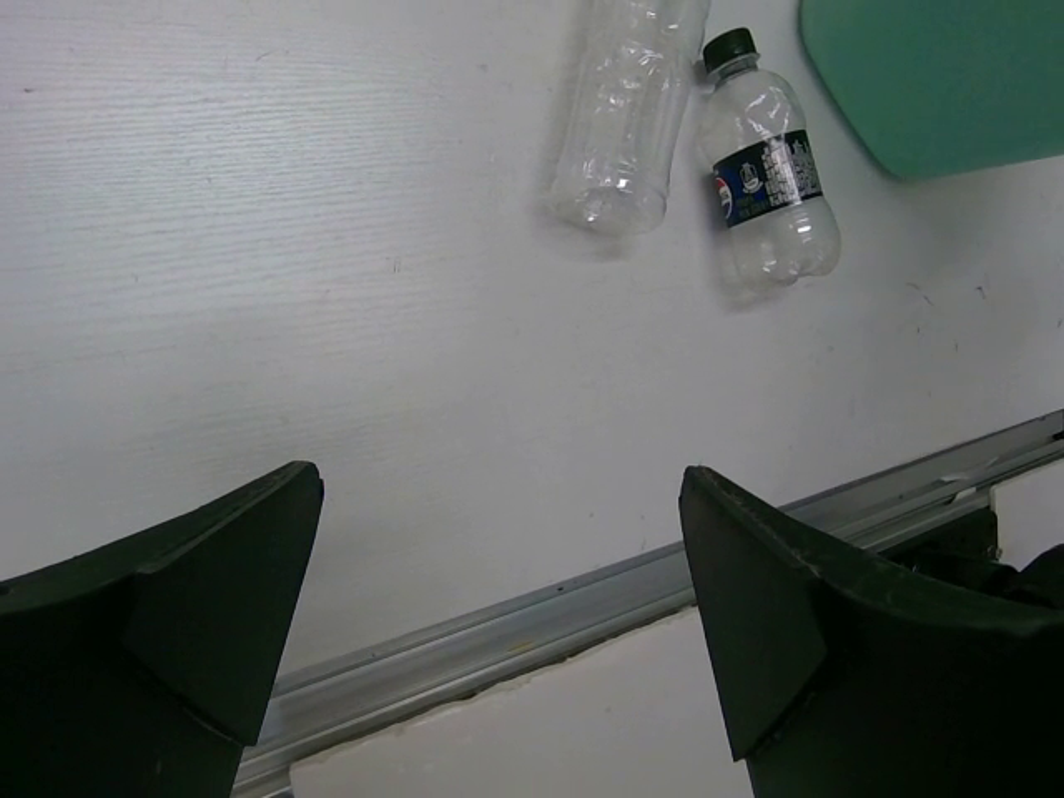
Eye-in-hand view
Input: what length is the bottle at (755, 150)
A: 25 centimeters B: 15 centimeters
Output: B
